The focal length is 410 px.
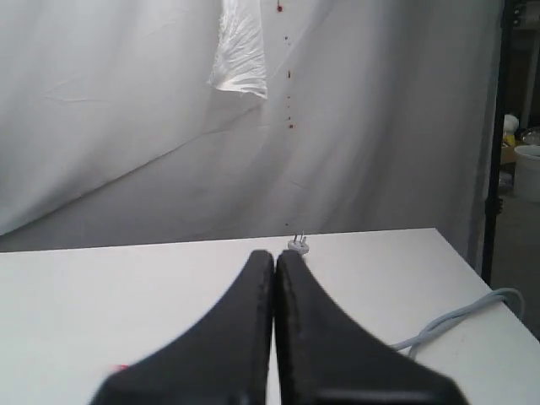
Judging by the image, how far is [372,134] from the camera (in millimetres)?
989

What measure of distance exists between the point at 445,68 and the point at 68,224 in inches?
37.46

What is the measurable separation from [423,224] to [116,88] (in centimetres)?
81.6

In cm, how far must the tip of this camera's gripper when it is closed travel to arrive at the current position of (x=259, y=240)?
61.3

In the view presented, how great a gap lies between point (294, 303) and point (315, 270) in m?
0.567

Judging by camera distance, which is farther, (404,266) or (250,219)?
(250,219)

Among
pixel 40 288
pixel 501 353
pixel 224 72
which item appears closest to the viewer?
pixel 501 353

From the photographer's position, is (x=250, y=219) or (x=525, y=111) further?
(x=525, y=111)

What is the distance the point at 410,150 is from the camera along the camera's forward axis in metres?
1.014

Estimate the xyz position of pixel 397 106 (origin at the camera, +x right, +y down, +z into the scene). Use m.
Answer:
(0.298, -0.187, 0.974)

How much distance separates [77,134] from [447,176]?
88.7 cm

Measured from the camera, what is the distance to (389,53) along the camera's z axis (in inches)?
36.64

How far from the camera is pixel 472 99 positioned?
983 mm

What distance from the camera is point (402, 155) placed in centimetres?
101.6

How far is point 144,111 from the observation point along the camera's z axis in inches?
36.47

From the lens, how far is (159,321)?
541mm

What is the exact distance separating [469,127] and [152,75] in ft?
2.456

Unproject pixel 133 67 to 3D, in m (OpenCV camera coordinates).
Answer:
(-0.289, -0.253, 0.889)

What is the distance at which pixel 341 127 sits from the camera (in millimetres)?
978

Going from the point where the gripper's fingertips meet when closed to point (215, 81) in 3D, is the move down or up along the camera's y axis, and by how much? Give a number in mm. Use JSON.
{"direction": "up", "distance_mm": 252}

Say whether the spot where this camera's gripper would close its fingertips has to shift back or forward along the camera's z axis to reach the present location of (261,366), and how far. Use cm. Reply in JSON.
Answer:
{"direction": "back", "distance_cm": 5.9}

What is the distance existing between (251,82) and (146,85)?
9.03 inches

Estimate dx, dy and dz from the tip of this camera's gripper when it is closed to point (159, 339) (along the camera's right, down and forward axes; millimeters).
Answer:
(-136, 152, 389)

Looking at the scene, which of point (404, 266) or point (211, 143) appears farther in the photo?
point (211, 143)

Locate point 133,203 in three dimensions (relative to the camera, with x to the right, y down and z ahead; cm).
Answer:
(-32.6, 4.0, 100.1)

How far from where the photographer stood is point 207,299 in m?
0.581

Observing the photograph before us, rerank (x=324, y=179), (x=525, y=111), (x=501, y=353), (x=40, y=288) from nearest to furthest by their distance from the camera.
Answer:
(x=501, y=353), (x=40, y=288), (x=324, y=179), (x=525, y=111)
